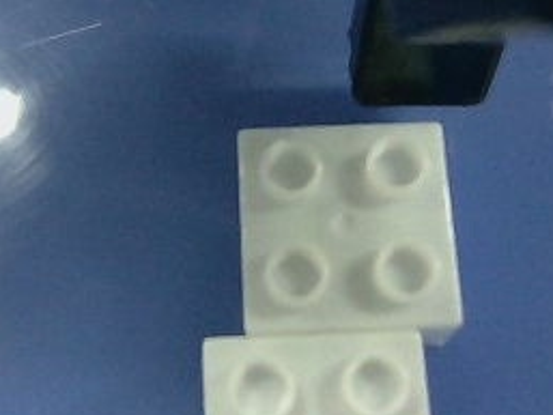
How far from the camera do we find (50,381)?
163 millimetres

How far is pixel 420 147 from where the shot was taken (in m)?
0.151

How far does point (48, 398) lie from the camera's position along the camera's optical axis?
162mm

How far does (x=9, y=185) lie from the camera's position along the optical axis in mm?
172

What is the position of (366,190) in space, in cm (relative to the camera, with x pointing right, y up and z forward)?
(1.3, 0.3, 15.0)

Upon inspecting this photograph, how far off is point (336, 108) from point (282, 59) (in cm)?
1.4

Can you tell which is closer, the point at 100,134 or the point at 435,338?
the point at 435,338

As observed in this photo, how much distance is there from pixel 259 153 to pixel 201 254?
2.5 cm

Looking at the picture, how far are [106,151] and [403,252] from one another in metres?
0.057

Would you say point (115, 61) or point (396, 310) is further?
point (115, 61)

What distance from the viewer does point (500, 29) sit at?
0.073 meters

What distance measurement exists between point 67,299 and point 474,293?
0.067 metres

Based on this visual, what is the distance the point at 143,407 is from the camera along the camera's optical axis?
0.532 ft

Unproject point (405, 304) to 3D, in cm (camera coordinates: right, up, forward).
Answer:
(1.8, -1.4, 14.6)

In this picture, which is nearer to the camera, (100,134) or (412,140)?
(412,140)

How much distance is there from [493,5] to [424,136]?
0.270 feet

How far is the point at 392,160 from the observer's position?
152 millimetres

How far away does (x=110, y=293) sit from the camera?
0.167 metres

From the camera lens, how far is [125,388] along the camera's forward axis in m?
0.163

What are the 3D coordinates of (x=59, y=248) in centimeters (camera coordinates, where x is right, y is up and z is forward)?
(-3.7, -0.7, 16.9)
